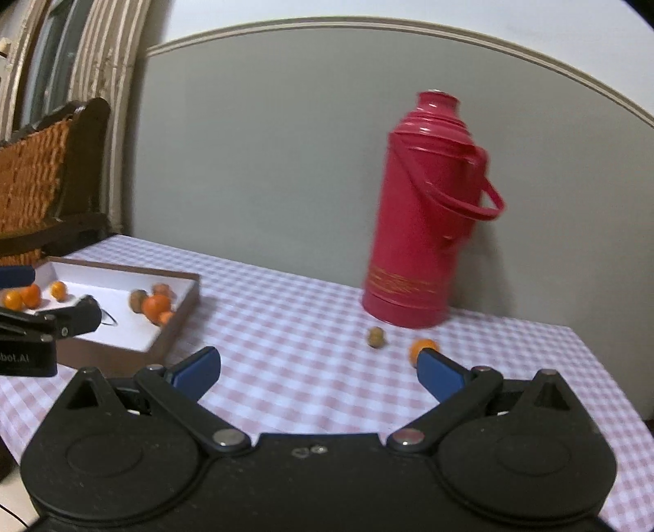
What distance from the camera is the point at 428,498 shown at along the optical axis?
39 mm

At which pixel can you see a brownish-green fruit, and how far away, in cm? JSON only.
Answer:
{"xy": [376, 336], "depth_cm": 38.6}

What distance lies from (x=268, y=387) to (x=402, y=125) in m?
0.398

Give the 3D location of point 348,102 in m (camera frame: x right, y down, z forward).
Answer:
(0.052, -0.341, 0.522)

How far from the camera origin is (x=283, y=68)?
531 millimetres

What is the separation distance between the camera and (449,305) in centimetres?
58.3

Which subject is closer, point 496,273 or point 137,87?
point 496,273

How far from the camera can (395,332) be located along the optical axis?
44.4 cm

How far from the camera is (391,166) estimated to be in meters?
0.423

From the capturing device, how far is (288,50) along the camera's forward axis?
1.689ft

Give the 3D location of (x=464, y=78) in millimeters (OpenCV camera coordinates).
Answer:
(271, -381, 445)

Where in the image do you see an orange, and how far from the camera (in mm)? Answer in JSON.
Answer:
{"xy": [156, 305], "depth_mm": 351}

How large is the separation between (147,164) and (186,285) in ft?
1.609

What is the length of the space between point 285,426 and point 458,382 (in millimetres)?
201

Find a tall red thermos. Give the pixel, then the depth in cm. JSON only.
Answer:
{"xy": [425, 212], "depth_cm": 40.0}

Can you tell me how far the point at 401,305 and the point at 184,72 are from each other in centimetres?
74.5

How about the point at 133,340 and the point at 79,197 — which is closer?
the point at 133,340

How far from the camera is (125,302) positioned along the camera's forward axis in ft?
1.302

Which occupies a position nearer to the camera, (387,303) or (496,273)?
(387,303)

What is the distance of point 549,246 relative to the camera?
19.23 inches
